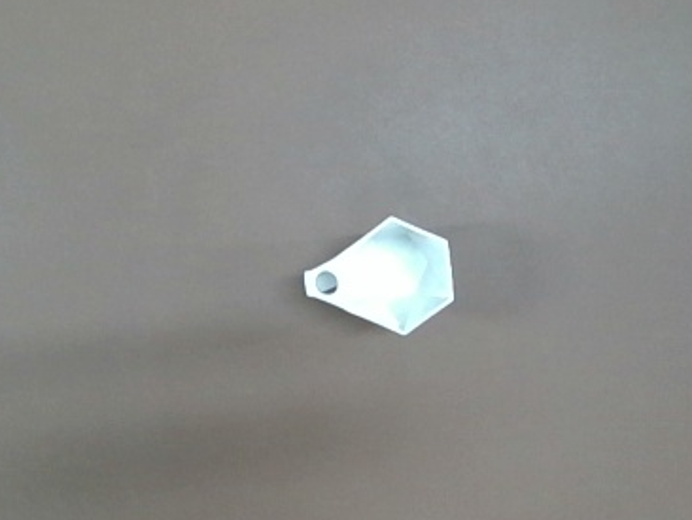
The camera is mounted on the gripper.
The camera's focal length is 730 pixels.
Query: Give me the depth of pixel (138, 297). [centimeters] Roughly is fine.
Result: 64 centimeters.
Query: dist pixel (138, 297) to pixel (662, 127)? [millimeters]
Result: approx 469 millimeters
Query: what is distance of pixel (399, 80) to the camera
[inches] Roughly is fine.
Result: Its depth is about 24 inches.
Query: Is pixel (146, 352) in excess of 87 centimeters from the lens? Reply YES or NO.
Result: NO
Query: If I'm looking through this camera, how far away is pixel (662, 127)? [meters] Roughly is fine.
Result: Its depth is about 0.61 meters.
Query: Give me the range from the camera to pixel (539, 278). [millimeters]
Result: Close to 624 millimeters.
